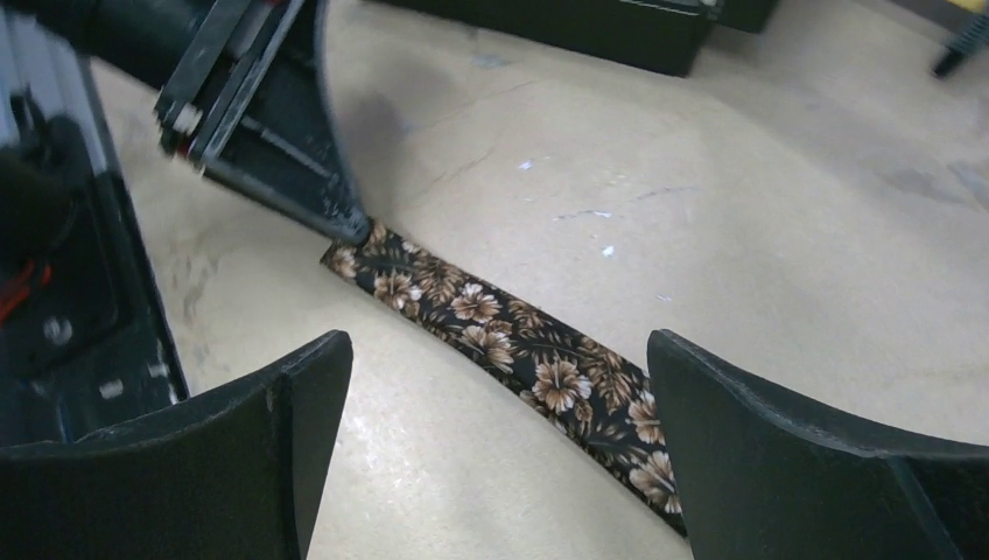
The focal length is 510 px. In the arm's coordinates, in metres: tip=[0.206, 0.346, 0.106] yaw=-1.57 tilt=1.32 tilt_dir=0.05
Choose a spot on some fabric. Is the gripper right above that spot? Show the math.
Fabric: pixel (579, 384)
Spot straight below the gripper: (537, 399)
Gap right in the picture: about 0.018 m
Gap up in the picture: about 0.006 m
Picture right, in the arm's axes = (cos(yaw), sin(yaw)) = (cos(-1.57), sin(-1.57)) = (0.001, -1.000)
Picture up, in the arm's axes = (-sin(yaw), cos(yaw)) = (1.000, 0.001)
Move = gap right * picture right + gap up * picture up = 0.018 * (0.001, -1.000) + 0.006 * (1.000, 0.001) = (0.006, -0.018) m
Target = tip + move = (0.206, 0.346) + (0.006, -0.018) = (0.212, 0.328) m
Distance to move = sqrt(0.006^2 + (-0.018)^2) = 0.019 m
Lined up (within 0.02 m)? 0.019 < 0.02, so yes
